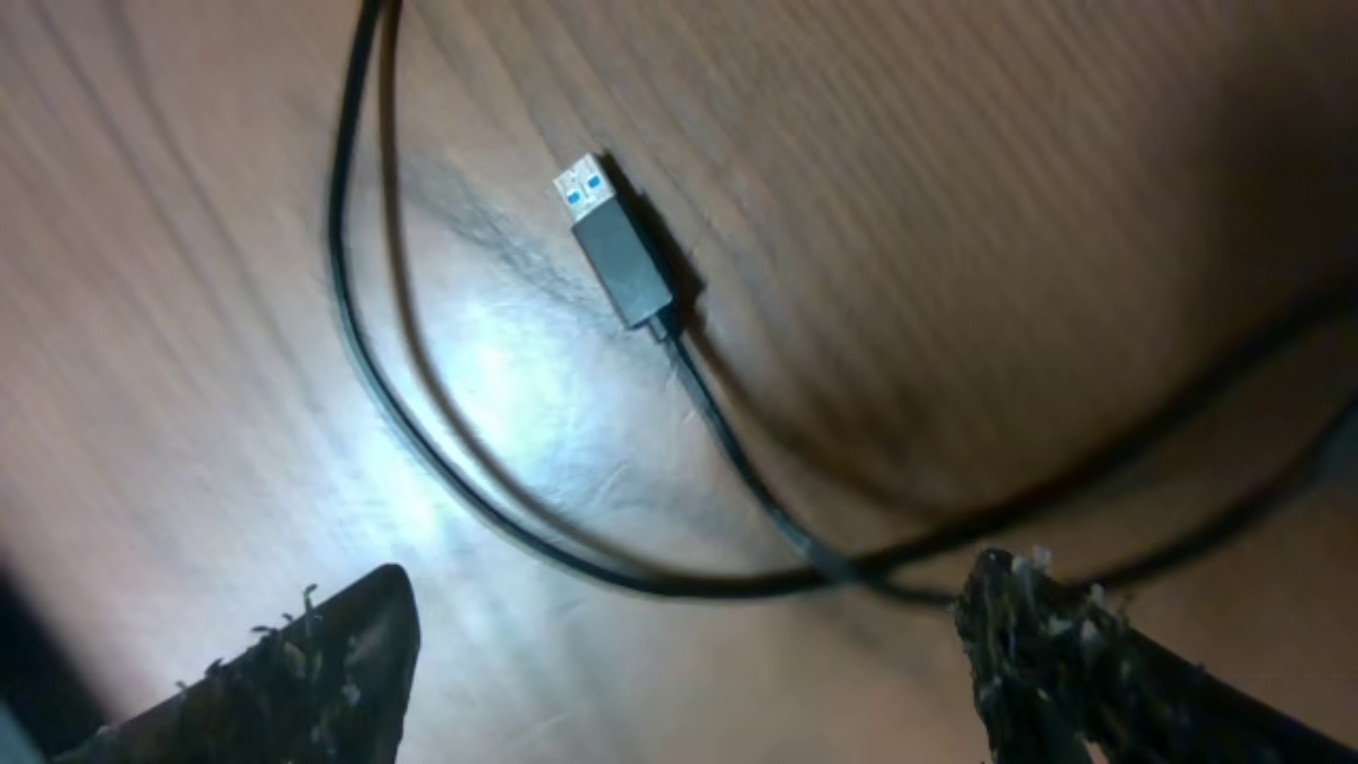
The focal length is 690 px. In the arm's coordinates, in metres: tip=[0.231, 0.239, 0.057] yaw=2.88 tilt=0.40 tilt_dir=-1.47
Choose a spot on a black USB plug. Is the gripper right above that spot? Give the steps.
Black USB plug: at (620, 247)
Going straight down, the gripper lands at: (716, 511)
Offset right in the image ≈ -0.021 m
Offset up in the image ≈ 0.061 m
Image right, in the arm's axes = (cos(yaw), sin(yaw)) = (cos(2.88), sin(2.88)) = (-0.966, 0.259)
Image up, in the arm's axes = (-sin(yaw), cos(yaw)) = (-0.259, -0.966)
Move = offset right * image right + offset up * image up = -0.021 * (-0.966, 0.259) + 0.061 * (-0.259, -0.966) = (0.004, -0.064) m
Target = tip + move = (0.231, 0.239) + (0.004, -0.064) = (0.235, 0.175) m
Length of the move = sqrt(0.004^2 + (-0.064)^2) = 0.064 m
Lined up (within 0.02 m)? 0.064 >= 0.02, so no
